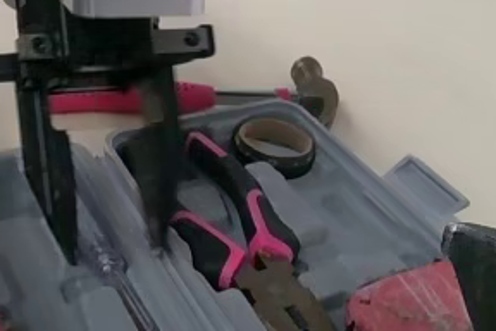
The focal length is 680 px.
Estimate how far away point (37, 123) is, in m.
0.26
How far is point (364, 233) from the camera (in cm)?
31.0
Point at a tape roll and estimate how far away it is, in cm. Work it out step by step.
Pixel: (271, 143)
Endpoints: (234, 129), (314, 159)
Span in the image = sqrt((314 - 234)^2 + (159 - 129)^2) = 85 px
True span ≈ 4.5 cm
Depth = focal length * true span / span in the image = 680 * 4.5 / 85 = 36.0 cm
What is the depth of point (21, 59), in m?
0.25
